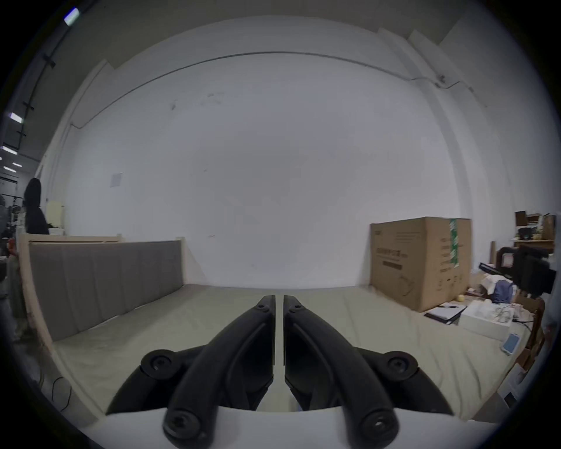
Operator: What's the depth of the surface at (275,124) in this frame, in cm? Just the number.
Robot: 129
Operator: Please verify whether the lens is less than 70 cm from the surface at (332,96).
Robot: No.
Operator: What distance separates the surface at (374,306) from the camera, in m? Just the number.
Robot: 0.76
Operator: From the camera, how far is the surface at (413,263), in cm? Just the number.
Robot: 70
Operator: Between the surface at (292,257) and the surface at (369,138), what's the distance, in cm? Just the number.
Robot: 131
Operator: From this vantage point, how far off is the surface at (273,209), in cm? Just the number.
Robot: 125
